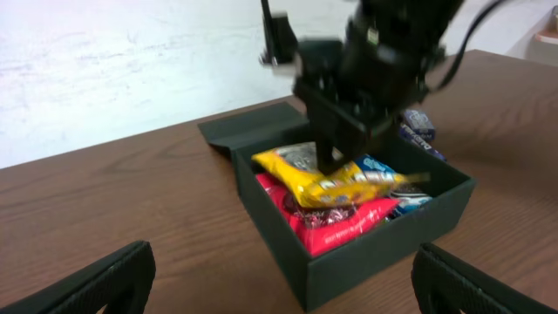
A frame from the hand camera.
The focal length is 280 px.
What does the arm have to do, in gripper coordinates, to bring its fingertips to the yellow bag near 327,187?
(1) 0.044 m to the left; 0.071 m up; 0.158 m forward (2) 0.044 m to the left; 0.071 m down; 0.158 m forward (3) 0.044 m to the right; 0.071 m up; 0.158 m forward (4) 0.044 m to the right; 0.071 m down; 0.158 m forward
4
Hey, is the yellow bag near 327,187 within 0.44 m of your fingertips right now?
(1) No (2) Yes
2
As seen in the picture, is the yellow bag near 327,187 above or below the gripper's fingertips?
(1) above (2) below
1
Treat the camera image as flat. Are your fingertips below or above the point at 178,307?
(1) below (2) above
2
